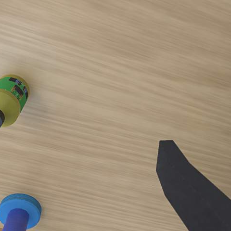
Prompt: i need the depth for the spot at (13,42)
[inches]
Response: 15.7 inches, roughly.

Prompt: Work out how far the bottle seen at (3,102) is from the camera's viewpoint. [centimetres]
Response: About 34.4 centimetres from the camera.

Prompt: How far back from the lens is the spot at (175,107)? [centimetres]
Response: 47.9 centimetres or so.

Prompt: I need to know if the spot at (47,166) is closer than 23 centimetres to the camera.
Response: No.

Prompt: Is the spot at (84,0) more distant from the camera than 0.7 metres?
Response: No.

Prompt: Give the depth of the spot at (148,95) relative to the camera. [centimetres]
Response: Maybe 46.2 centimetres.

